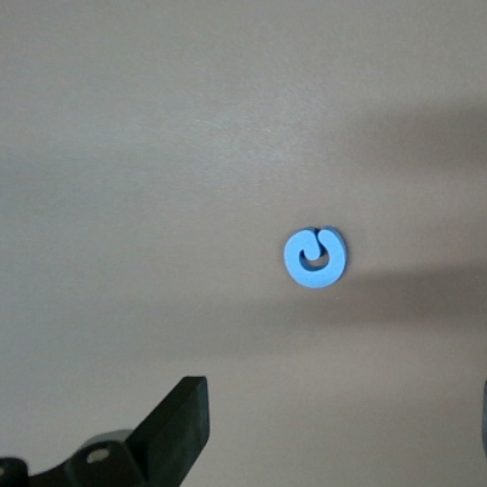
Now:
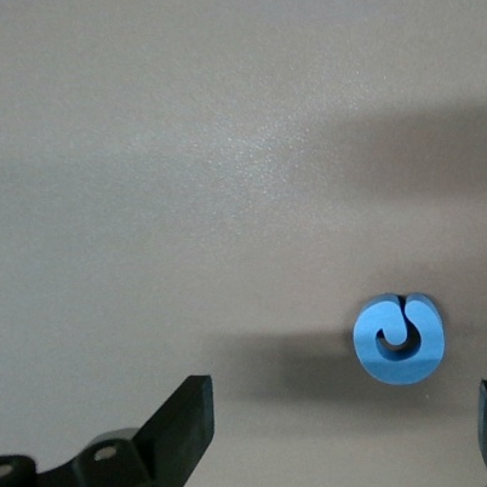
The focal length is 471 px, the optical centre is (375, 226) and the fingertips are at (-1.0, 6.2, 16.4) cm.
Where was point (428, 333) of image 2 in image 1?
[333, 252]
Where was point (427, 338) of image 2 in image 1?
[333, 255]
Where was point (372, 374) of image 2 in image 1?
[296, 280]
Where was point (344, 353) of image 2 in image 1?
[278, 267]
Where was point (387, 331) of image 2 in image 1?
[306, 251]
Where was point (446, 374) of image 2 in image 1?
[348, 282]
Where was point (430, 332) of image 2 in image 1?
[335, 251]
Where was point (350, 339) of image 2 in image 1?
[282, 257]
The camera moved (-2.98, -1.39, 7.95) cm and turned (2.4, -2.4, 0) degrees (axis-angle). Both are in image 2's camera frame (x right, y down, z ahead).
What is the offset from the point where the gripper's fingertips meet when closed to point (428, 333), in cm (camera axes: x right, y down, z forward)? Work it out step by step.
In image 1: (333, 252)
Lens distortion: small
Without the rotation = (333, 252) rotated by (-2.4, 2.4, 0) degrees = (353, 272)
Parallax in x = 353 − 428 = -75 px
Pixels from centre = 353 − 375 = -22 px
Depth = (focal length × move right − pixels from centre × move ahead) / parallax = (471 × (-2.98) − (-22) × 7.95) / (-75) = (-1403.58 − (-174.9)) / (-75) = -1228.68 / (-75) = 16.4 cm
Right of the camera = (x − centre x) × depth / focal length = (428 − 375) × 16.4 / 471 = 1.8 cm
Down from the camera = (y − centre y) × depth / focal length = (333 − 226) × 16.4 / 471 = 3.7 cm
From the fingertips = (right, down, depth) − fingertips = (1.8, 3.7, 16.4) − (-1.0, 6.2, 16.4) = (2.8, -2.5, 0.0) cm
If I closed now, would that point be between the fingertips? no
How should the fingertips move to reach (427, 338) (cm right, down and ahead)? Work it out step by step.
In image 1: (333, 255)
Lens distortion: small
Without the rotation = (333, 255) rotated by (-2.4, 2.4, 0) degrees = (353, 275)
Parallax in x = 353 − 427 = -74 px
Pixels from centre = 353 − 375 = -22 px
Depth = (focal length × move right − pixels from centre × move ahead) / parallax = (471 × (-2.98) − (-22) × 7.95) / (-74) = (-1403.58 − (-174.9)) / (-74) = -1228.68 / (-74) = 16.6 cm
Right of the camera = (x − centre x) × depth / focal length = (427 − 375) × 16.6 / 471 = 1.8 cm
Down from the camera = (y − centre y) × depth / focal length = (338 − 226) × 16.6 / 471 = 3.9 cm
From the fingertips = (right, down, depth) − fingertips = (1.8, 3.9, 16.6) − (-1.0, 6.2, 16.4) = (2.8, -2.3, 0.2) cm
If I closed now, would that point be between the fingertips? no
